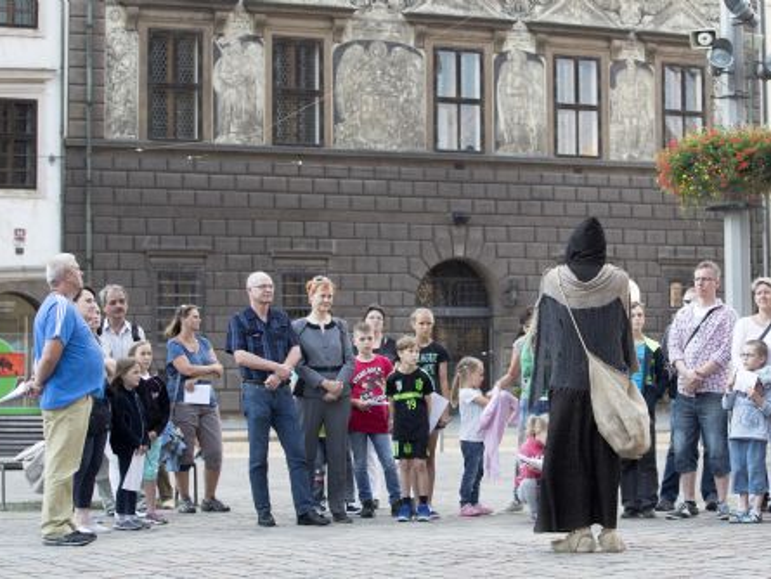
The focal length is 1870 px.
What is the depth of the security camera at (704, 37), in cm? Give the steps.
Endpoints: (689, 38), (717, 38)
Real span ≈ 28.0 cm
Span in pixels = 717 - 689 = 28 px
Distance from the camera = focal length × real span / span in pixels = 1870 × 28.0 / 28 = 1870.0 cm
